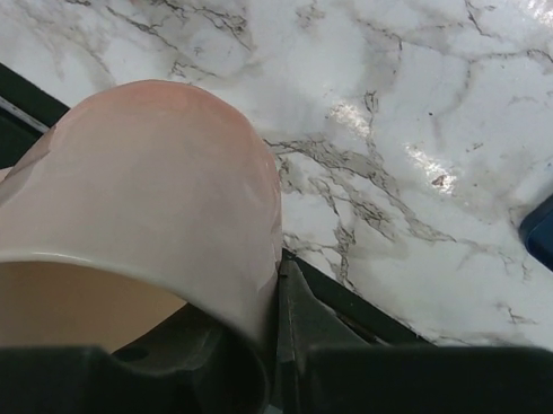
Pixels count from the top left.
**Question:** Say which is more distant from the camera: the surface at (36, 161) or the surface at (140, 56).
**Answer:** the surface at (140, 56)

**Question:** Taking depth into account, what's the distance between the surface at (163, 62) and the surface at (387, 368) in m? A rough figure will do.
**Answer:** 0.28 m

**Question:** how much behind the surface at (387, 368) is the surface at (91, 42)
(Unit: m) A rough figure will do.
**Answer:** 0.25 m

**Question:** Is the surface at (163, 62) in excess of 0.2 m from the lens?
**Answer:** yes

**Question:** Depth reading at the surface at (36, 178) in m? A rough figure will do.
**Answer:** 0.10 m

